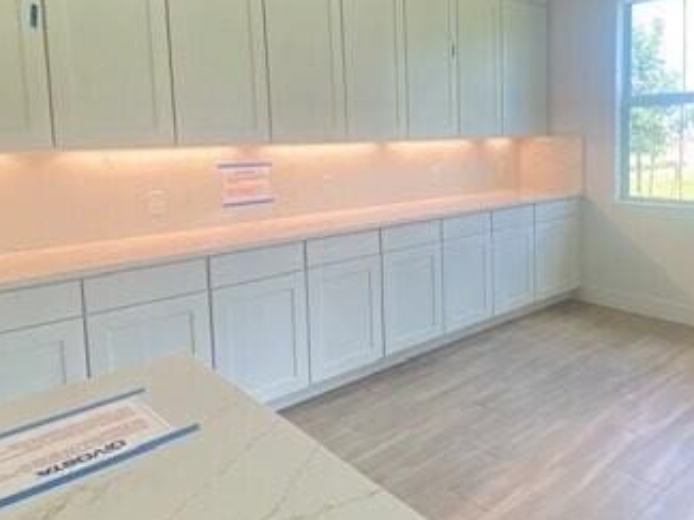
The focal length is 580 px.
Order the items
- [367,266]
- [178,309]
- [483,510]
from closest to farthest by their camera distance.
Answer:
[483,510] → [178,309] → [367,266]

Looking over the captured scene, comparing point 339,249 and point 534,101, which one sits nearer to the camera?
point 339,249

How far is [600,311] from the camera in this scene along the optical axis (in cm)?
423

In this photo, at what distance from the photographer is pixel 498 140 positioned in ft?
15.0

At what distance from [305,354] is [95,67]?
5.39 feet

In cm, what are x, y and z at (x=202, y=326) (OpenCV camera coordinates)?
(-61, 27, 273)

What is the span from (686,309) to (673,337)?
0.34 metres

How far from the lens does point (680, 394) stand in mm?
2871

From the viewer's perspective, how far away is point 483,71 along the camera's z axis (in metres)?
3.93

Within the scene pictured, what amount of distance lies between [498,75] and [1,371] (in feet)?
11.1

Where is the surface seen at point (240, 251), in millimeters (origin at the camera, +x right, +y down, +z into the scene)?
(-468, -58, 2779)

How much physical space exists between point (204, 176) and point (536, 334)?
2.35m

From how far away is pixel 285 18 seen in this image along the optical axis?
9.84ft

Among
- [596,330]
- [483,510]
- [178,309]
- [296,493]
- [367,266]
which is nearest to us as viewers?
[296,493]

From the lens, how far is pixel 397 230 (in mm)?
3309

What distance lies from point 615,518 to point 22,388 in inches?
86.7

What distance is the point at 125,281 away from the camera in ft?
8.27

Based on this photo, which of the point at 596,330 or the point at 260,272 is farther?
the point at 596,330

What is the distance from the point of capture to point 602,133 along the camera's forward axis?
411 centimetres

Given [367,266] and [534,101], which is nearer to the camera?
[367,266]

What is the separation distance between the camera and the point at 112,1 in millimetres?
2556

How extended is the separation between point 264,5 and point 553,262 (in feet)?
9.07

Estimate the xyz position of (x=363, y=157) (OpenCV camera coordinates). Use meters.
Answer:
(0.12, -0.69, 3.79)
